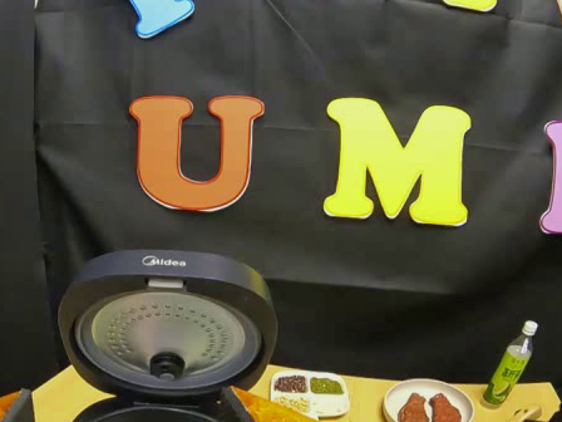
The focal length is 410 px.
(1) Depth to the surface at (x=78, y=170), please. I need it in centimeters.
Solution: Depth: 87.7 cm.
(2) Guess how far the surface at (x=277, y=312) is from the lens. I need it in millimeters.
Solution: It's about 905 mm away.
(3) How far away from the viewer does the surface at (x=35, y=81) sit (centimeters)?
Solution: 83.5 cm.
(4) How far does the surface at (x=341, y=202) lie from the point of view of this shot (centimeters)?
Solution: Estimated at 88.4 cm.
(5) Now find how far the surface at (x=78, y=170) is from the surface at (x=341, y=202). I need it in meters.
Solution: Around 0.630 m.
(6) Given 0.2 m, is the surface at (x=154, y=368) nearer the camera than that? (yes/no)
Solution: no
